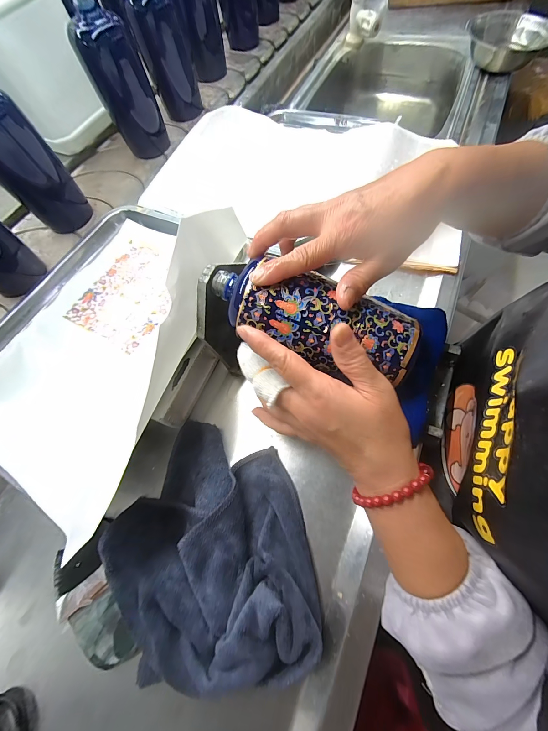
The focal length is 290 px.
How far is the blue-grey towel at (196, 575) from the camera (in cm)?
26.8
